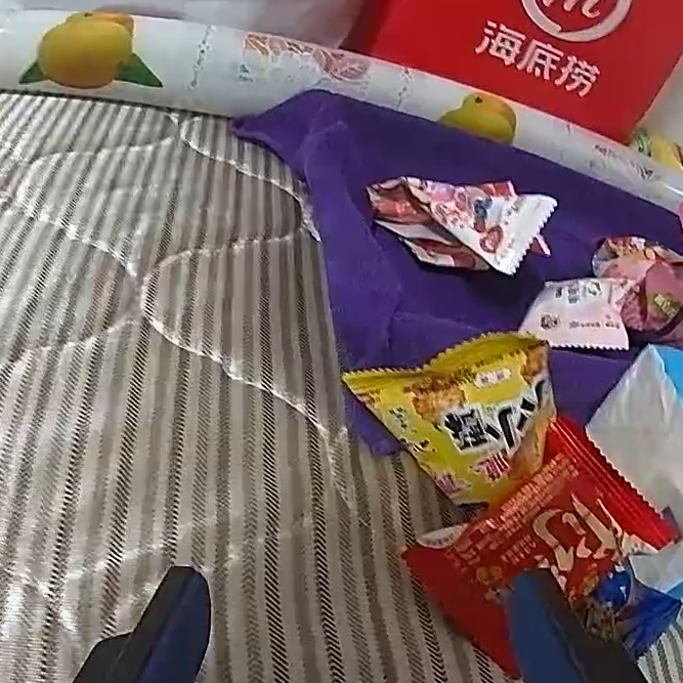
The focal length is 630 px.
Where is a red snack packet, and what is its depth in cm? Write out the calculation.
Location: (572, 519)
Endpoints: (452, 621), (620, 475)
Size in pixels = sqrt((620 - 452)**2 + (621 - 475)**2) = 223 px
Physical size ~ 6.9 cm
Distance from the camera = focal length * physical size / size in pixels = 630 * 6.9 / 223 = 19.5 cm
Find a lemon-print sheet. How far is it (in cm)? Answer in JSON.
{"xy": [112, 56], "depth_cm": 29.2}
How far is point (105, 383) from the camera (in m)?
0.206
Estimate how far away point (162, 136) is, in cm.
32.0
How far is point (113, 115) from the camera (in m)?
0.318
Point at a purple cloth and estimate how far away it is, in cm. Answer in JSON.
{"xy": [396, 311], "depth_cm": 21.4}
